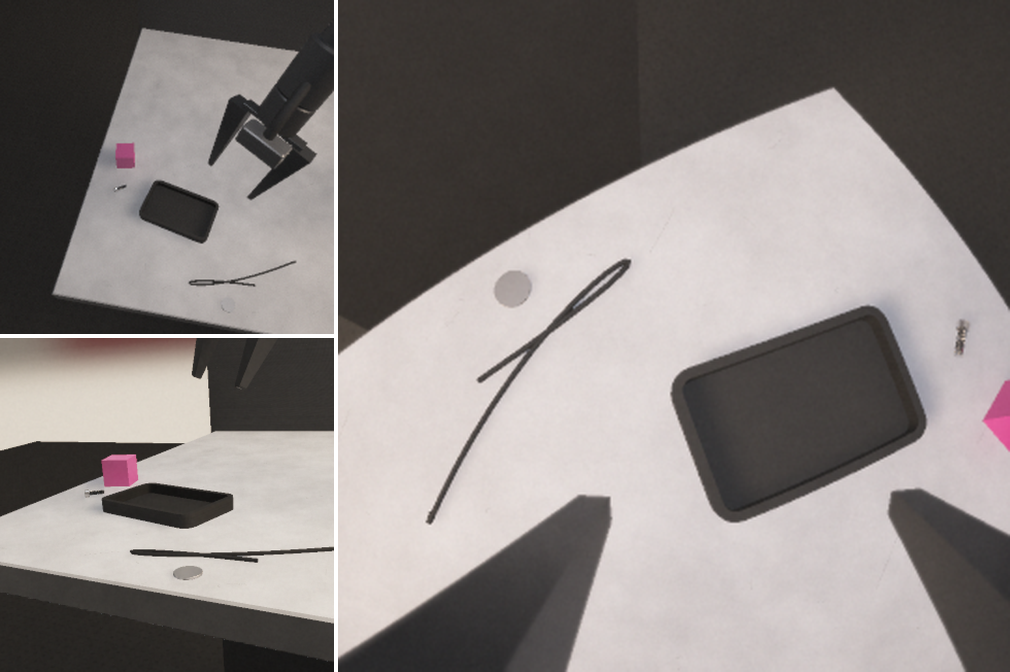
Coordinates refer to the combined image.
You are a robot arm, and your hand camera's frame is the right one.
**Check the distance from my fingertips to the coin. (in mm)**
197 mm

**Q: lateral offset of the tray from the end effector's fingertips. (in mm)**
35 mm to the right

**How deep is the tray relative to the fingertips, in the gripper's pointing direction (mm)?**
136 mm

